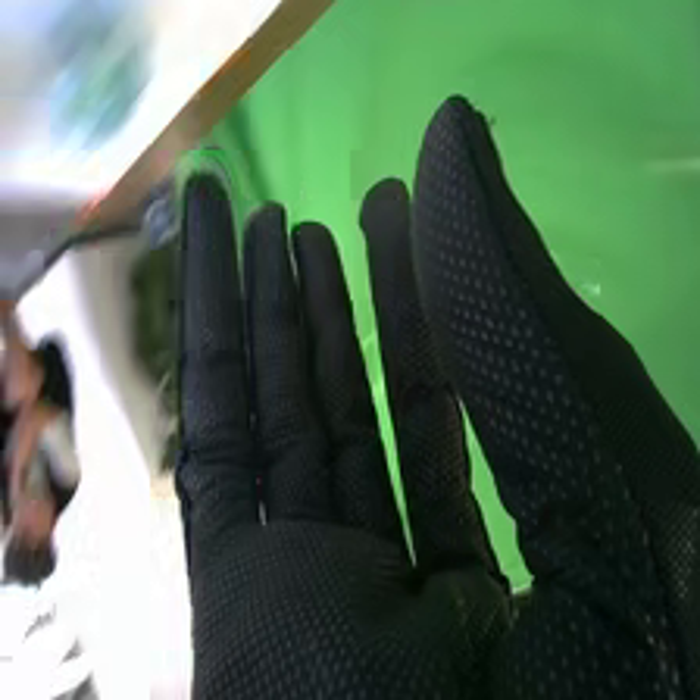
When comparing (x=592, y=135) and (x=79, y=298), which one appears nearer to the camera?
(x=592, y=135)

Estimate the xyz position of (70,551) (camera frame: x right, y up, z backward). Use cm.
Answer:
(-218.1, -88.4, -269.5)

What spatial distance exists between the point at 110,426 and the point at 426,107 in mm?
2550

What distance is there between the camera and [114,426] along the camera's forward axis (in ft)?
8.299

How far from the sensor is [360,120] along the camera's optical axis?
1.149 metres

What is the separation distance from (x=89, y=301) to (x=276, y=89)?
2.030 metres

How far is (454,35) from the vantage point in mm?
1029

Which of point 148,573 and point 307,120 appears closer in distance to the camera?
point 307,120

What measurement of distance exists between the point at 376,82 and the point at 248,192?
1.583 ft

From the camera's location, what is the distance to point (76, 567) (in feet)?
8.912

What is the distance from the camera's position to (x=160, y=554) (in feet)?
8.675

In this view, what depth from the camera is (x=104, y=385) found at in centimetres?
249.5

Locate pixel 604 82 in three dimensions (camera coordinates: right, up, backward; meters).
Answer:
(0.672, 0.398, -0.935)

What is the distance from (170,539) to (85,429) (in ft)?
2.417

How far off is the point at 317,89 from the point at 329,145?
4.33 inches

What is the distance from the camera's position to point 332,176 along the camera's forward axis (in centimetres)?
118.0

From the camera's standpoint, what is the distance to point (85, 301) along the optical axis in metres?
2.419

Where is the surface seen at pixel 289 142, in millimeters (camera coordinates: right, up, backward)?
(-218, 391, -1192)

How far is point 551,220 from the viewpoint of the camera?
1.000 metres

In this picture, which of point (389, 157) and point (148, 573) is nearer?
point (389, 157)

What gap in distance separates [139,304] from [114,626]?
147.8 centimetres
